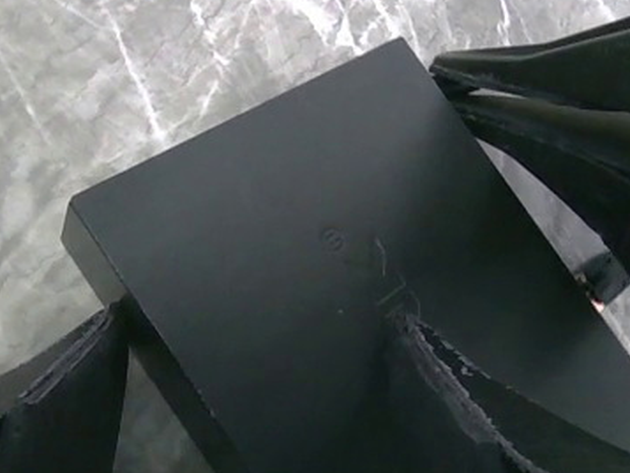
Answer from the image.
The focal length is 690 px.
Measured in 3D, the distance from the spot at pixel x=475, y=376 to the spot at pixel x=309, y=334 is 5 cm.
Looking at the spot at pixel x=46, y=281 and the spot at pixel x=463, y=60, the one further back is the spot at pixel x=463, y=60.
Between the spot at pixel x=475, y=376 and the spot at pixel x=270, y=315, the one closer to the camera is the spot at pixel x=475, y=376.
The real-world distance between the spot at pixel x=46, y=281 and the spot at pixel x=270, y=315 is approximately 5 cm.
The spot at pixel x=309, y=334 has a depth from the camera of 14 cm.
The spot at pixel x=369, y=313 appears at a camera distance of 15 cm.
